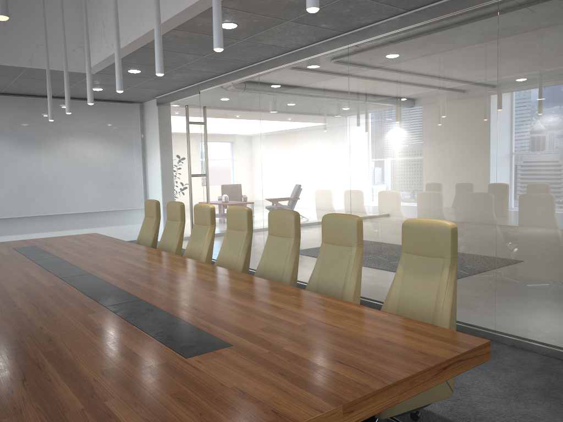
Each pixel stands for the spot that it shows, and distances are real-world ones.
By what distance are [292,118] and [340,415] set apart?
5.82 metres

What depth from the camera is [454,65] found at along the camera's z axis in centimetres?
506

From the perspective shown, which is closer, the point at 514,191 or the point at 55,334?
the point at 55,334

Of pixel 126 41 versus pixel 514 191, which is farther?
pixel 126 41

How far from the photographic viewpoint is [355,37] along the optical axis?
6.09 metres

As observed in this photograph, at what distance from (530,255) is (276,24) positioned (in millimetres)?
3739

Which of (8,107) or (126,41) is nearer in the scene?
(126,41)

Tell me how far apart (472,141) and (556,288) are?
1.61m

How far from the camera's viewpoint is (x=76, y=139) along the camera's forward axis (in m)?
10.7

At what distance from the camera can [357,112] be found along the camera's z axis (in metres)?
6.20

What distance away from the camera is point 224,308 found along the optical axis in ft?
10.4

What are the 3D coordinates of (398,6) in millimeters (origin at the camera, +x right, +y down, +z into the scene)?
(1262, -2197, 5244)

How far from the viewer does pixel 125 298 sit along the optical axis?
11.5ft

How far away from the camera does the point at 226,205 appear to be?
8.90 m

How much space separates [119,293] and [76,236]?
3994mm

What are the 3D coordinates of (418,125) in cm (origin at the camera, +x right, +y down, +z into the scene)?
(154, -97, 547)

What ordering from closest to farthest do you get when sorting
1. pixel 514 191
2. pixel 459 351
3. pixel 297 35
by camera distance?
1. pixel 459 351
2. pixel 514 191
3. pixel 297 35

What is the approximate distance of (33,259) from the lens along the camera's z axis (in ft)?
17.3

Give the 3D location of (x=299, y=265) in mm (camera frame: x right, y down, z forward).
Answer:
(277, 823, 7336)

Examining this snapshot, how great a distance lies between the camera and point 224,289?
369cm

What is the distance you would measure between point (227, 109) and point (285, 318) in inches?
248

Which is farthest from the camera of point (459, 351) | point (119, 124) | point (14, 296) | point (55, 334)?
point (119, 124)

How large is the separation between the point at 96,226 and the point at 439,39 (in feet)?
28.9
